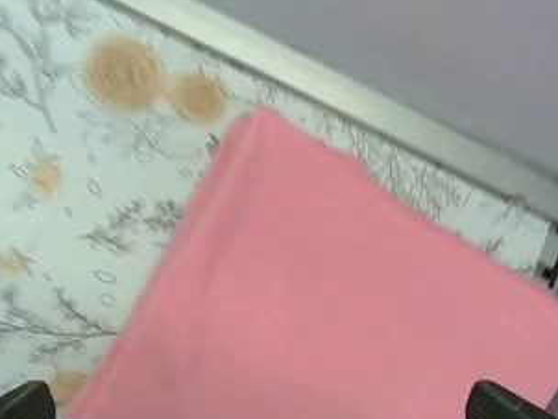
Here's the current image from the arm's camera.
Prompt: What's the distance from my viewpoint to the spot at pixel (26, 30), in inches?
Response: 15.2 inches

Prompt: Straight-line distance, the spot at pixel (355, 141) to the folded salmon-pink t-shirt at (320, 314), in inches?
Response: 4.1 inches

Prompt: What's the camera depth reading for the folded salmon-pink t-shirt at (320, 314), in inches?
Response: 15.0 inches

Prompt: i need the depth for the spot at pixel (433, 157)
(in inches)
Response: 17.2 inches

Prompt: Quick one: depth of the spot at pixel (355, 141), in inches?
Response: 16.6 inches

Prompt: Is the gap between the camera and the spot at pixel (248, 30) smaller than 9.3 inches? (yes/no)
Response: no

